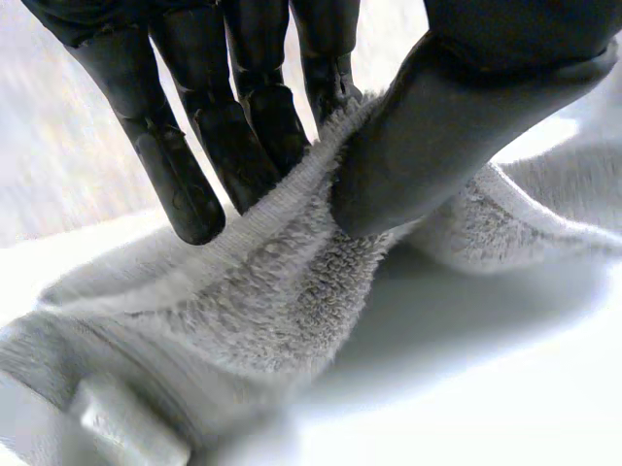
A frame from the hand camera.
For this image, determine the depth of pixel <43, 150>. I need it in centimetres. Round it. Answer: ~51 cm
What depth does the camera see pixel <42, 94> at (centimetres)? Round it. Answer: ~49 cm
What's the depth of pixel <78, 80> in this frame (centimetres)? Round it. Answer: ~51 cm
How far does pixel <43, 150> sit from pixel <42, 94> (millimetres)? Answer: ~73 mm
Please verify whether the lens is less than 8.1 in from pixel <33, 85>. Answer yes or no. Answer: No
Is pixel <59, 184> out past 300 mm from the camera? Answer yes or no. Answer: Yes
